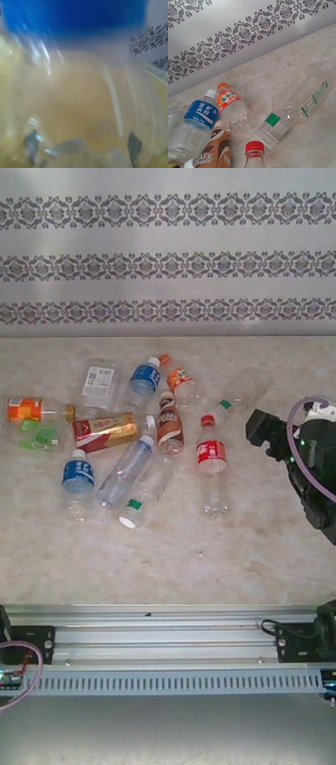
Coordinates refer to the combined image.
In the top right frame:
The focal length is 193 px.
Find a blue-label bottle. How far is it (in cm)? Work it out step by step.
Location: (198, 119)
Opposite edges: (180, 152), (214, 93)
Apparent size = √((214 - 180)² + (152 - 93)²) = 68 px
Real size ≈ 14.9 cm
Depth = focal length × real size / apparent size = 193 × 14.9 / 68 = 42.3 cm
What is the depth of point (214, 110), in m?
0.431
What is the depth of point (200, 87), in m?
0.582
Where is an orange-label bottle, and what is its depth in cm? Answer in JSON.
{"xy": [230, 104], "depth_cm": 37.5}
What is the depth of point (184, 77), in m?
0.596
